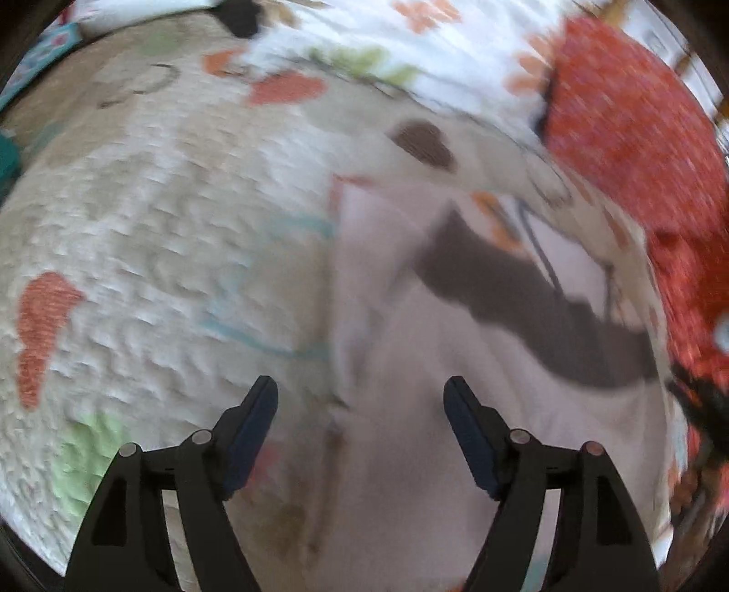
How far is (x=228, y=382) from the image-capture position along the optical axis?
0.125 metres

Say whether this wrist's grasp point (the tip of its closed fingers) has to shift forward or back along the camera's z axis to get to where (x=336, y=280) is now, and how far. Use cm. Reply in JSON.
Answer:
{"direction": "forward", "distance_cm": 3.6}

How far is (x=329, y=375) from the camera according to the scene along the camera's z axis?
0.143m

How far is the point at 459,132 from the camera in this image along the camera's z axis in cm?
27.0

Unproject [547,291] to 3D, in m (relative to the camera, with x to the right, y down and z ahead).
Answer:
(0.159, -0.012, 0.201)

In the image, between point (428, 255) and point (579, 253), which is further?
point (579, 253)

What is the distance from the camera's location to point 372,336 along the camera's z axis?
15.7 centimetres

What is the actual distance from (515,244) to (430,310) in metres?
0.120

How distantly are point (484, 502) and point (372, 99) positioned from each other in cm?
37.4

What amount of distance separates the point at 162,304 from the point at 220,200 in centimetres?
8.1

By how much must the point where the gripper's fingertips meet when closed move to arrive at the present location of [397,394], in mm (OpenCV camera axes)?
(20, 13, 13)

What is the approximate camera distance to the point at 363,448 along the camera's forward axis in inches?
5.06

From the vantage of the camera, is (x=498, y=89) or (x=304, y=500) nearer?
(x=304, y=500)

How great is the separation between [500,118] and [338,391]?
39.3 centimetres

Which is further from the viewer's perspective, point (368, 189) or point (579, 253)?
point (579, 253)

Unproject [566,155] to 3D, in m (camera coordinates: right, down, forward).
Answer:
(0.403, -0.294, 0.380)

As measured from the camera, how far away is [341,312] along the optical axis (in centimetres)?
15.9

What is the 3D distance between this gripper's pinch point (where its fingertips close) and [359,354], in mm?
22

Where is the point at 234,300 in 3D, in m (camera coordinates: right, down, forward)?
(-0.070, -0.002, 0.144)

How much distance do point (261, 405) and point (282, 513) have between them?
0.064 metres

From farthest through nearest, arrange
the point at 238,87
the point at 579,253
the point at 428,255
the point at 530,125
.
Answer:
the point at 530,125 → the point at 579,253 → the point at 238,87 → the point at 428,255

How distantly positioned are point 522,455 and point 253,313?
0.139m

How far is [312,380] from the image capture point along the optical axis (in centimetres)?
13.9

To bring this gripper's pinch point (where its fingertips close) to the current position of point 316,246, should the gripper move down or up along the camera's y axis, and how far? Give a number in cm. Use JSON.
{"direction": "up", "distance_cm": 7.2}

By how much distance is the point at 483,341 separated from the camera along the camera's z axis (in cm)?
16.4

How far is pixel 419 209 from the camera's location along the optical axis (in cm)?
20.5

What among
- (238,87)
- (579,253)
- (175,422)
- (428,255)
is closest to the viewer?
(175,422)
